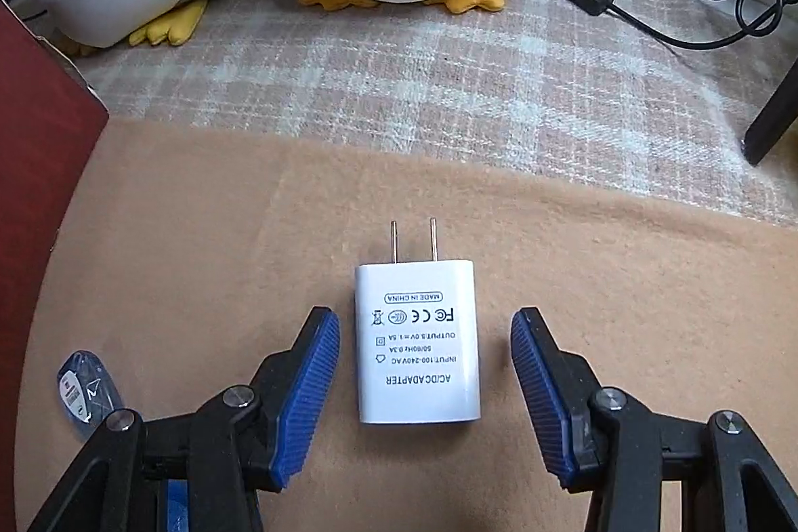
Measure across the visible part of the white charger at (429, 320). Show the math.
Real span ≈ 3.4 cm
Edge pixels: (356, 324), (476, 319)
Apparent span = √((476 − 356)² + (324 − 319)²) = 120 px
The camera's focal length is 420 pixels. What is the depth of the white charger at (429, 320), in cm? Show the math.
Depth = focal length × real span ÷ apparent span = 420 × 3.4 ÷ 120 = 11.9 cm
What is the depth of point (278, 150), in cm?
16.5
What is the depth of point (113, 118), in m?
0.182
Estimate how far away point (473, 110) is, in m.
0.168
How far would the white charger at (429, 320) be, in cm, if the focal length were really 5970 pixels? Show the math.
Depth = focal length × real span ÷ apparent span = 5970 × 3.4 ÷ 120 = 169.2 cm
